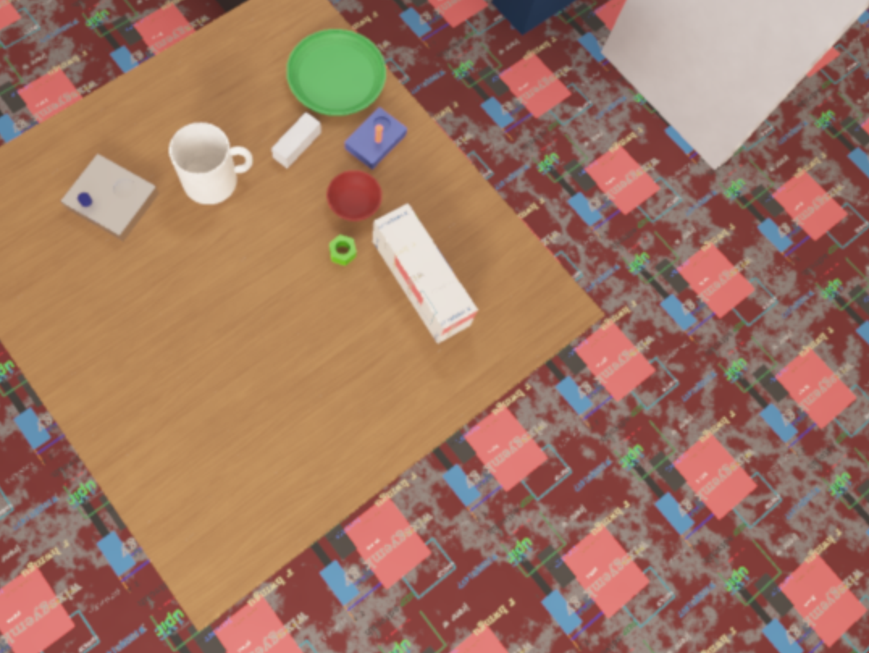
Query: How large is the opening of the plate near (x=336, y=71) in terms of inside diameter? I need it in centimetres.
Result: 15.9
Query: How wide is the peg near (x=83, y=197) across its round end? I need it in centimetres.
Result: 2.0
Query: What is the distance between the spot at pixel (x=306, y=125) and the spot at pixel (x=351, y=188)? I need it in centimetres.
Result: 12.6
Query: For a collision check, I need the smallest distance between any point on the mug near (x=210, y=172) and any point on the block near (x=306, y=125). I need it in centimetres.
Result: 4.3
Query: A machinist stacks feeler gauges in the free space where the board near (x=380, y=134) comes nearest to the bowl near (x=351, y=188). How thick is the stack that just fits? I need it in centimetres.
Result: 2.3
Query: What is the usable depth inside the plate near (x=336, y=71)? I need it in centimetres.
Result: 1.5
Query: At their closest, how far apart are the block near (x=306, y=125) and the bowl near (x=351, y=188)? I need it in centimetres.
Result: 7.9
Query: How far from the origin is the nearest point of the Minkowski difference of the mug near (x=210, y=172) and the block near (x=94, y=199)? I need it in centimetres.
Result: 4.0
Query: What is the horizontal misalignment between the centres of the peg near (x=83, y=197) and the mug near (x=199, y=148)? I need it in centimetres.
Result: 19.2
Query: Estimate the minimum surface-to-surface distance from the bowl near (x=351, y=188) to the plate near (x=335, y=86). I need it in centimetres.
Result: 10.6
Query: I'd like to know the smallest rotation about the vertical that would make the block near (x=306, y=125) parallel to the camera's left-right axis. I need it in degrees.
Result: 53
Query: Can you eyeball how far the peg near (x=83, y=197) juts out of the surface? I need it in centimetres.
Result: 1.2
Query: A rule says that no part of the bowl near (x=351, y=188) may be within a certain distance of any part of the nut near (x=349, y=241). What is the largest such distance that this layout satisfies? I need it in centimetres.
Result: 2.7
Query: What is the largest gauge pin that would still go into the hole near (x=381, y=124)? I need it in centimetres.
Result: 3.0
